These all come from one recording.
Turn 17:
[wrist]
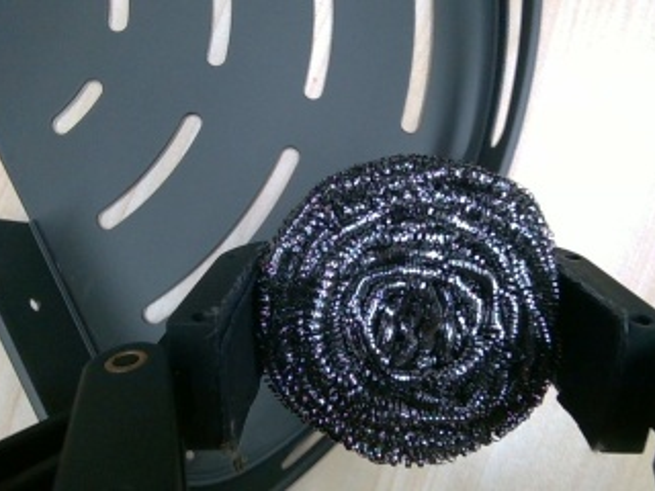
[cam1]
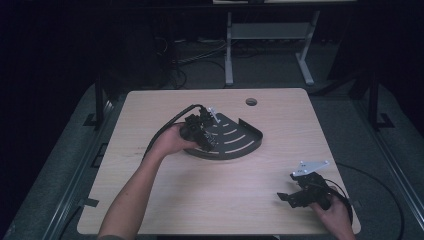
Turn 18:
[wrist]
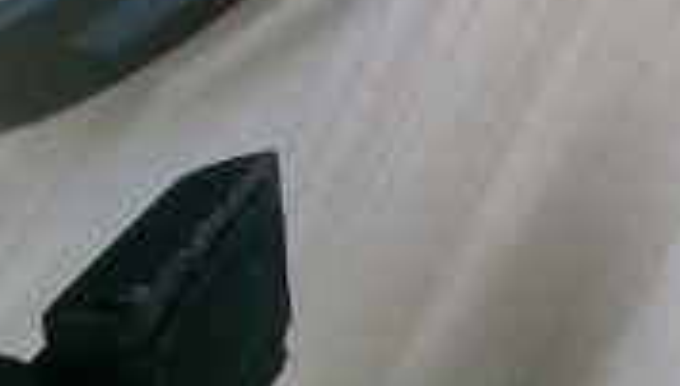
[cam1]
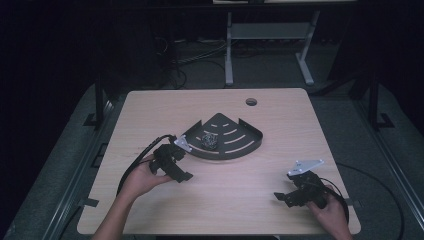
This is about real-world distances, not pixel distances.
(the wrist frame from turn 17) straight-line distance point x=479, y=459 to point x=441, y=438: 0.111 m.
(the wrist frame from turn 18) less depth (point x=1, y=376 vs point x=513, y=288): Point x=1, y=376.
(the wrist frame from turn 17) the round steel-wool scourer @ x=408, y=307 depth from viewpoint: 0.077 m.
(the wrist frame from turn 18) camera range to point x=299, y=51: 0.173 m.
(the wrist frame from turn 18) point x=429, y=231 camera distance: 0.165 m.
